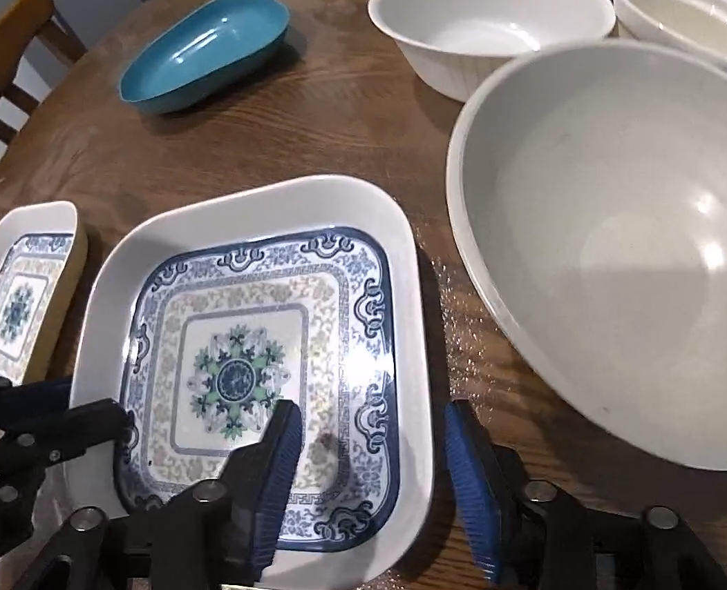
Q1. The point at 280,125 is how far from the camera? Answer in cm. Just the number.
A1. 21.6

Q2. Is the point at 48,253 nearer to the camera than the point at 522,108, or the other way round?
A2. point at 522,108

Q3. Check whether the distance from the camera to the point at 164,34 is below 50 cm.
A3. Yep

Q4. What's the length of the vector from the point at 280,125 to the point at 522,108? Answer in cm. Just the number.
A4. 13.9

